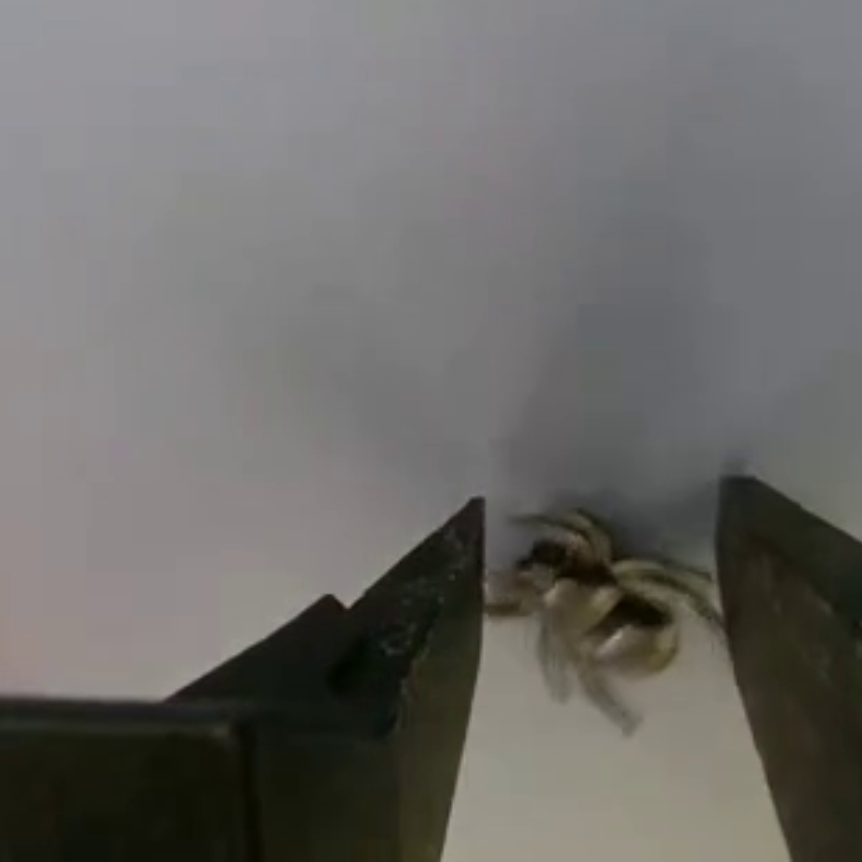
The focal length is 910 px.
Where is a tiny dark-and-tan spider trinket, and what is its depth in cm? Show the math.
Pixel: (592, 612)
Endpoints: (505, 573), (675, 656)
Size in pixels = sqrt((675 - 505)^2 + (656 - 573)^2) = 189 px
Actual size: about 2.5 cm
Distance = focal length * actual size / size in pixels = 910 * 2.5 / 189 = 12.0 cm
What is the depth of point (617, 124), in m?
0.095
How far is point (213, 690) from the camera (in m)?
0.060
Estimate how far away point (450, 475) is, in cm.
11.2
